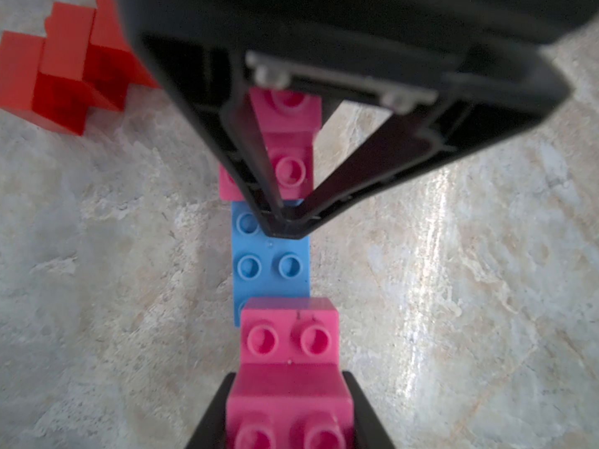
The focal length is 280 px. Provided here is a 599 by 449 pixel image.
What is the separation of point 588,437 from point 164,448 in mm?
228

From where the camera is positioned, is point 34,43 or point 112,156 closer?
point 34,43

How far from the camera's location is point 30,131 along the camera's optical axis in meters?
0.147

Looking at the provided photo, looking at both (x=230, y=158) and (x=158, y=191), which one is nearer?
(x=230, y=158)

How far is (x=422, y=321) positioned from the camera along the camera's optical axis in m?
0.154

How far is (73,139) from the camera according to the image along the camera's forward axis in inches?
5.84

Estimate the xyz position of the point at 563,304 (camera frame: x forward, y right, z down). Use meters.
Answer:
(0.158, 0.144, 0.041)

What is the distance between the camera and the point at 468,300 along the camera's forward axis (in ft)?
0.511

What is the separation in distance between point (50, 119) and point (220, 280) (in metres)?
0.109

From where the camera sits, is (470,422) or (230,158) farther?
(470,422)

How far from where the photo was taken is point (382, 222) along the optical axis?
0.508 feet

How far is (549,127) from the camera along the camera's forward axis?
16.1cm

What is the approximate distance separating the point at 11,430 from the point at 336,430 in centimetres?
18.6

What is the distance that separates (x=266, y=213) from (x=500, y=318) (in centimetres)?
14.6

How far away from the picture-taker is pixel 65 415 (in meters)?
0.143

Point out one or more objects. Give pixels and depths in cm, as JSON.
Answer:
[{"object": "blue brick", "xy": [271, 263], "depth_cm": 11.0}]

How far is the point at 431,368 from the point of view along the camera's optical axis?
153 mm

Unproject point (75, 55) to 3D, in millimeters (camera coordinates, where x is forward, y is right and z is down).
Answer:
(119, -99, -70)
